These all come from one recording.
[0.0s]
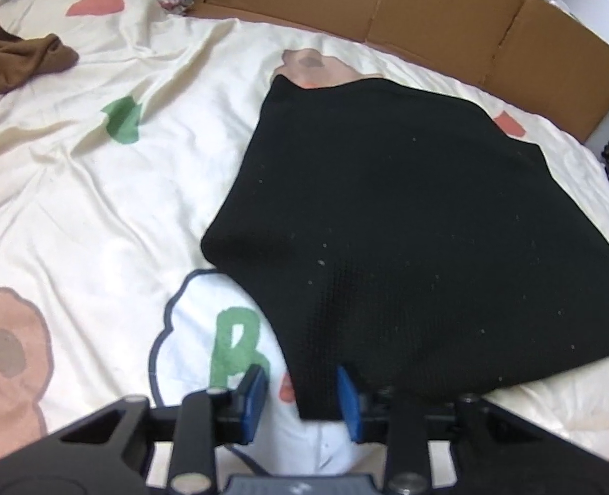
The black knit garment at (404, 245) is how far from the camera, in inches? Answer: Roughly 7.8 inches from the viewpoint.
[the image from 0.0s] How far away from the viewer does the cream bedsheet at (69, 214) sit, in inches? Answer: Roughly 7.5 inches from the viewpoint.
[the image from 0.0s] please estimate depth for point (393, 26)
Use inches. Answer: Maybe 20.6 inches.
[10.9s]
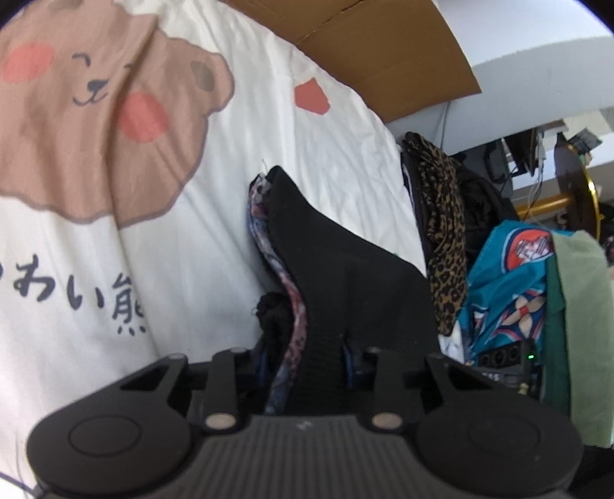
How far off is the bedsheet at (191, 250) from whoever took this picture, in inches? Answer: 5.6 inches from the camera.
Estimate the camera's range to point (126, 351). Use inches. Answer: It's about 4.0 inches away.
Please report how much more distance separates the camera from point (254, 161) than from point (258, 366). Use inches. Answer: by 3.9 inches
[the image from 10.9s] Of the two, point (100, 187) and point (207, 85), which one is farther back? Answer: Point (207, 85) is the farther one.
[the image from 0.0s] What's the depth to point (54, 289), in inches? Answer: Looks like 6.3 inches.
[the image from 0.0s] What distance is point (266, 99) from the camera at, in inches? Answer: It's 11.1 inches away.
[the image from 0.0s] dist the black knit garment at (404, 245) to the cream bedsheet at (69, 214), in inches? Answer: It's about 7.8 inches.
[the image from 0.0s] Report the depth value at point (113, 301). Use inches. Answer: 6.5 inches or so.
